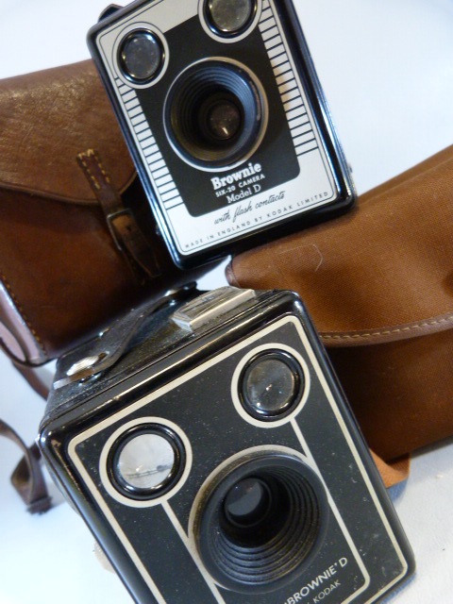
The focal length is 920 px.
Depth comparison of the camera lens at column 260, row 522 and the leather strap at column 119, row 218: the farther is the leather strap.
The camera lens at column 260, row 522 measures 4 centimetres across.
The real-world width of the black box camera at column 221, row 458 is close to 9 centimetres.
